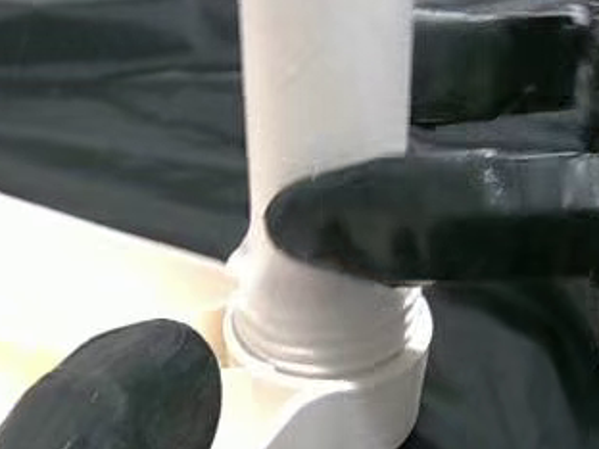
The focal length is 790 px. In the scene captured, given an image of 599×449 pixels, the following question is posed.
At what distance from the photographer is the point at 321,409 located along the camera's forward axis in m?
0.185

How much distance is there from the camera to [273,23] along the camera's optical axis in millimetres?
169

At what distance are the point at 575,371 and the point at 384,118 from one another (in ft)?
0.348

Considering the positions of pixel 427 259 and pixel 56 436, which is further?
pixel 427 259

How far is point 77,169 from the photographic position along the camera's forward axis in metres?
0.348

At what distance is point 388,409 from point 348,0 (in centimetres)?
9.9

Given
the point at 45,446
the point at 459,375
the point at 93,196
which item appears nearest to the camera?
the point at 45,446

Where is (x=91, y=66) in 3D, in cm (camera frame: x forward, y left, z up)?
(45.5, 11.6, 8.8)

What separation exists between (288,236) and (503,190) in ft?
0.169

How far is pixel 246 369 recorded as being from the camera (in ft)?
0.652

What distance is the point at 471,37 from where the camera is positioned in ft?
0.700

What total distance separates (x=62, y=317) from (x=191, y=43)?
26.3 cm

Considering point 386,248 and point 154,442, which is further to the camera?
point 386,248

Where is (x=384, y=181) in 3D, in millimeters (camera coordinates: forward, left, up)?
(159, -18, 8)

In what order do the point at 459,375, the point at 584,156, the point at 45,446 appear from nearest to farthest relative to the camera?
the point at 45,446, the point at 584,156, the point at 459,375

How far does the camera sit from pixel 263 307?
0.194m

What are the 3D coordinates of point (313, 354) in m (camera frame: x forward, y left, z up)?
(0.190, -0.004, -0.032)

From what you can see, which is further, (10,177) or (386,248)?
(10,177)

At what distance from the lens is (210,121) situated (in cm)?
38.6

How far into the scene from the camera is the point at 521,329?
24.7 centimetres

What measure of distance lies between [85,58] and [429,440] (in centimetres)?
33.6

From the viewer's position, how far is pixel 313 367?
0.626 feet
